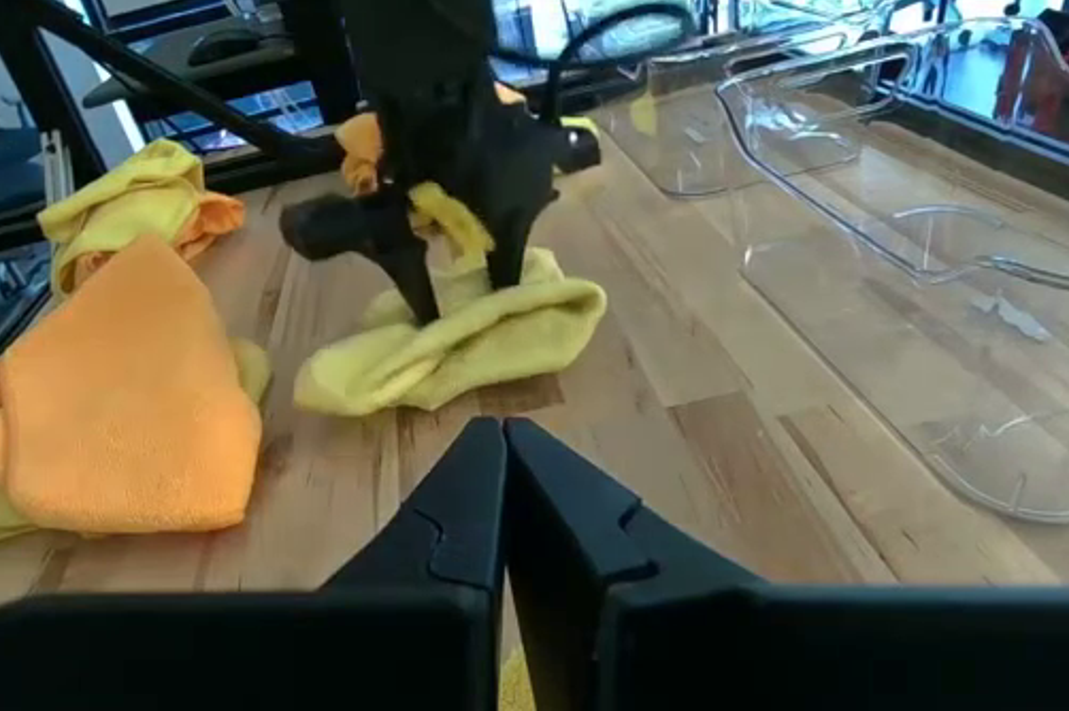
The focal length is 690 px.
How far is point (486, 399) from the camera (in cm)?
37.2
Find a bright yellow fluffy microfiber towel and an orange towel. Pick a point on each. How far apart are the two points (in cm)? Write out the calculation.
Bright yellow fluffy microfiber towel: pixel (507, 335), depth: about 36.1 cm
Orange towel: pixel (105, 422), depth: about 34.4 cm
Gap in the image plane: about 20.7 cm
Depth gap = 36.1 - 34.4 = 1.7 cm
Distance = sqrt(gap in the image plane^2 + depth gap^2) = sqrt(20.7^2 + 1.7^2) = 20.8 cm
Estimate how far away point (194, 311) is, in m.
0.39
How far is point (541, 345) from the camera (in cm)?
36.0
